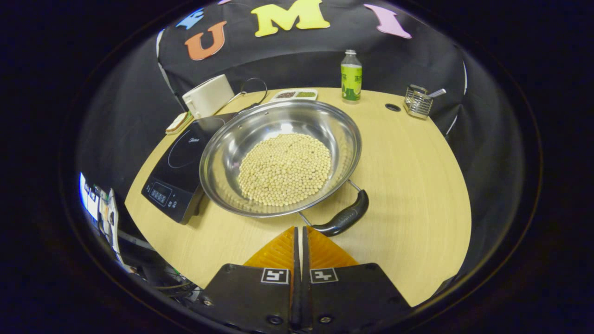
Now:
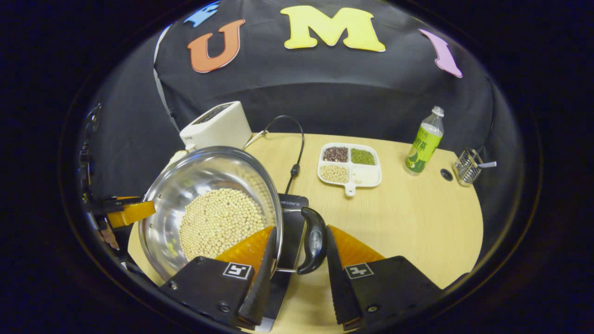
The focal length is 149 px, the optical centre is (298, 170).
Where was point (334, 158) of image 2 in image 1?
[283, 97]
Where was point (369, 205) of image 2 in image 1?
hidden
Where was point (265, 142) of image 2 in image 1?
[242, 98]
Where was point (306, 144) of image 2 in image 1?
[268, 94]
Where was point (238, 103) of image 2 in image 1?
[223, 75]
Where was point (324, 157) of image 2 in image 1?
[275, 97]
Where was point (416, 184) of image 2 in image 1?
[350, 108]
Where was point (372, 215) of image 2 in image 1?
hidden
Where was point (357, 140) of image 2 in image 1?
[309, 88]
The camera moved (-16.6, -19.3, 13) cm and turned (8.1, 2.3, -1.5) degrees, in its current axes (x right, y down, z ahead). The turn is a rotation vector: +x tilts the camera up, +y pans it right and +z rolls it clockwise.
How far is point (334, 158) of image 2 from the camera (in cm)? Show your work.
Match in image 1: (283, 97)
Lens distortion: too large to triangulate
Estimated depth: about 39.4 cm
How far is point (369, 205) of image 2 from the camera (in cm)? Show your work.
Match in image 1: hidden, so can't triangulate
Estimated depth: about 29.0 cm
